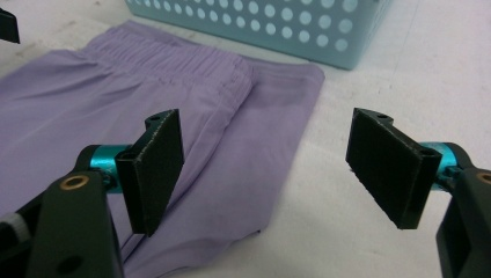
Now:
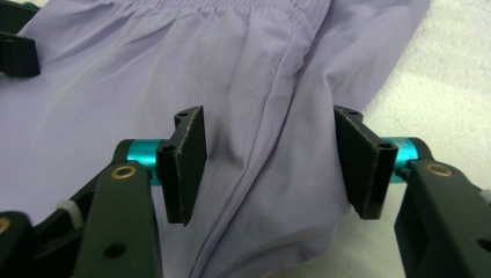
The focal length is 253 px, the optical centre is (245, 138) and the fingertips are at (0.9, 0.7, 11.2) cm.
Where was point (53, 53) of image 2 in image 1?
[34, 91]
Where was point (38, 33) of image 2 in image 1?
[27, 74]
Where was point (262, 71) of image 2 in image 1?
[193, 124]
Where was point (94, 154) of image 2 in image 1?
[54, 176]
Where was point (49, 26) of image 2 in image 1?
[39, 70]
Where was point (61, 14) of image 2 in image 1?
[52, 64]
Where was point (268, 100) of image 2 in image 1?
[194, 144]
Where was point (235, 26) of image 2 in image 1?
[181, 93]
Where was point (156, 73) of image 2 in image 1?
[118, 121]
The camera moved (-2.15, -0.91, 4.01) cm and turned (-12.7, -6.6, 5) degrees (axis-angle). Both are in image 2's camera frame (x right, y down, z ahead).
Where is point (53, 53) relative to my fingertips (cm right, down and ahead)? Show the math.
Match in image 1: (34, 91)
Lens distortion: small, but the point shifts too little to triangulate reliably
Estimated depth ≈ 15.9 cm
Right of the camera = (x − centre x) × depth ÷ focal length = (53 − 245) × 15.9 ÷ 253 = -12.1 cm
Down from the camera = (y − centre y) × depth ÷ focal length = (53 − 138) × 15.9 ÷ 253 = -5.3 cm
From the fingertips = (right, down, depth) − fingertips = (-12.1, -5.3, 15.9) − (0.9, 0.7, 11.2) = (-13.0, -6.0, 4.7) cm
Would the fingertips close on that exact spot? no
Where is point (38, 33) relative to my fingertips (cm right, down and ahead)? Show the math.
Match in image 1: (27, 74)
Lens distortion: small, but the point shifts too little to triangulate reliably
Estimated depth ≈ 15.9 cm
Right of the camera = (x − centre x) × depth ÷ focal length = (38 − 245) × 15.9 ÷ 253 = -13.0 cm
Down from the camera = (y − centre y) × depth ÷ focal length = (33 − 138) × 15.9 ÷ 253 = -6.6 cm
From the fingertips = (right, down, depth) − fingertips = (-13.0, -6.6, 15.9) − (0.9, 0.7, 11.2) = (-13.9, -7.3, 4.7) cm
Would the fingertips close on that exact spot? no
